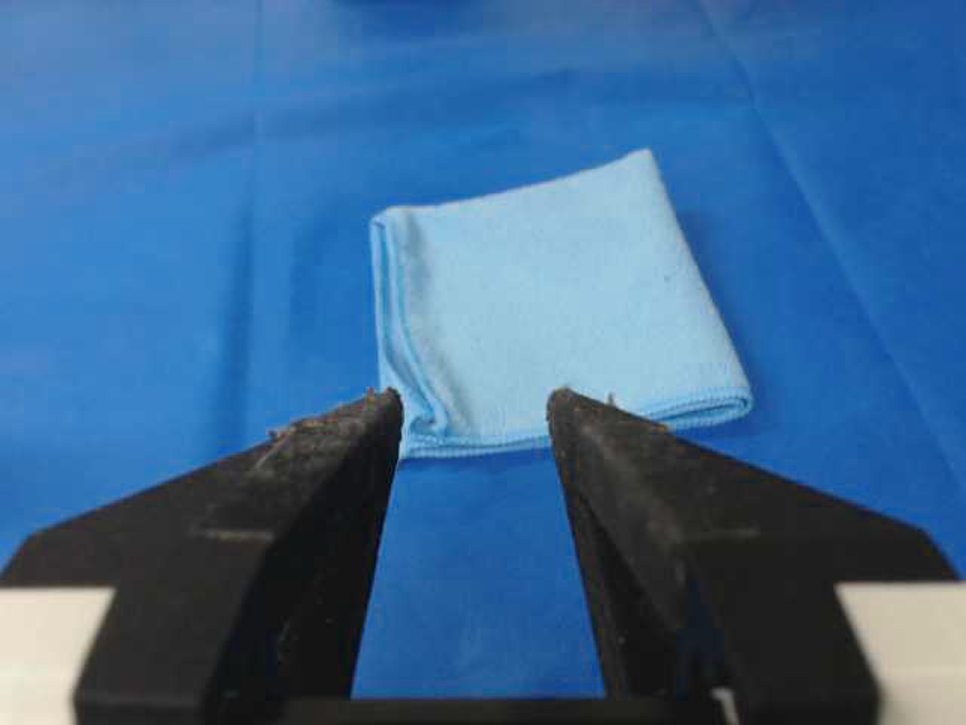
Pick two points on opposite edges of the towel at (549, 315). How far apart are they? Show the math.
Real size ≈ 14.0 cm
Edges: (379, 355), (702, 281)
Apparent size = √((702 - 379)² + (355 - 281)²) = 331 px
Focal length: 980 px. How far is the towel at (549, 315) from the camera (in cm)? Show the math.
Distance from the camera = focal length · real size / apparent size = 980 · 14.0 / 331 = 41.5 cm
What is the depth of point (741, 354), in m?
0.416
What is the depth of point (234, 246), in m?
0.488
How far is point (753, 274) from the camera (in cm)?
45.0
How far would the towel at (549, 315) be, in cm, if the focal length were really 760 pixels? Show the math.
Distance from the camera = focal length · real size / apparent size = 760 · 14.0 / 331 = 32.1 cm
